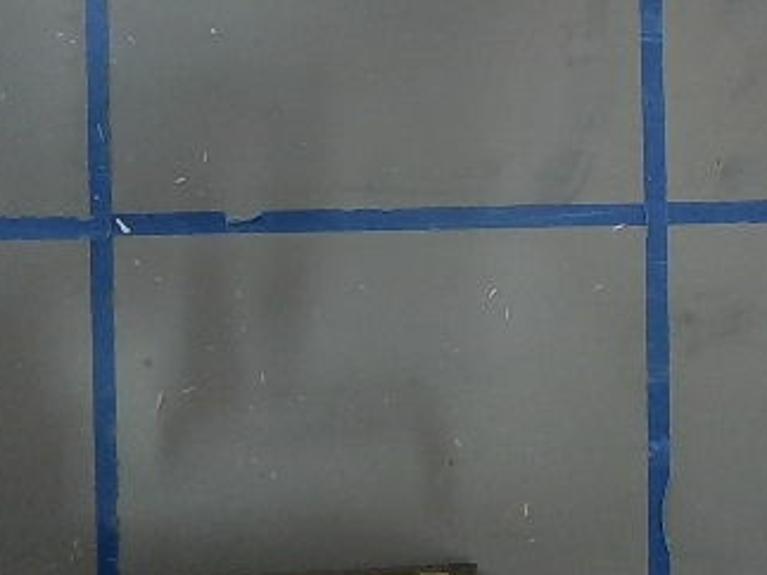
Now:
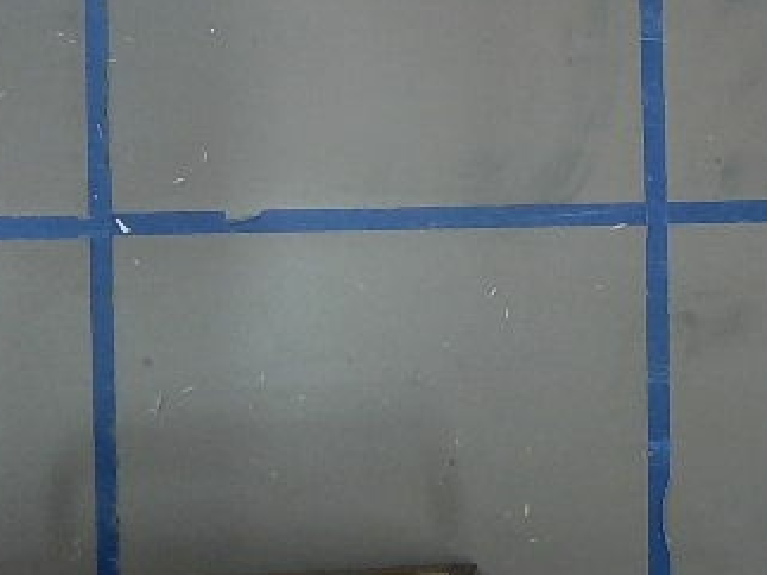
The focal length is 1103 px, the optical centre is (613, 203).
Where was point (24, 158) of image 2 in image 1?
[25, 158]
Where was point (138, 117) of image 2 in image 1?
[139, 118]
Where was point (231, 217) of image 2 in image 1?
[232, 218]
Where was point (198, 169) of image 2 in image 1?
[198, 170]
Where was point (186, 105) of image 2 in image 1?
[186, 106]
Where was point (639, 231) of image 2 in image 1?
[639, 232]
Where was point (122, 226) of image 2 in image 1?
[122, 227]
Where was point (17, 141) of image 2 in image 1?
[18, 142]
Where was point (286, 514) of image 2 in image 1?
[286, 514]
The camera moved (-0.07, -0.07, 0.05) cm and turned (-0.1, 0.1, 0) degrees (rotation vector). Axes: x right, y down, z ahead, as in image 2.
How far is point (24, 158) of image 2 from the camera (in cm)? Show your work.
Match in image 1: (25, 158)
Lens distortion: small
Without the rotation = (25, 158) rotated by (0.1, -0.1, 0) degrees = (22, 156)
Disparity in x = 22 - 24 = -2 px, too small to triangulate
Depth by eye: about 48.3 cm
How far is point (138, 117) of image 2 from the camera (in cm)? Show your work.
Match in image 1: (139, 118)
Lens distortion: small
Without the rotation = (139, 118) rotated by (0.1, -0.1, 0) degrees = (137, 116)
Disparity in x = 137 - 138 = -1 px, too small to triangulate
Depth by eye: about 48.3 cm
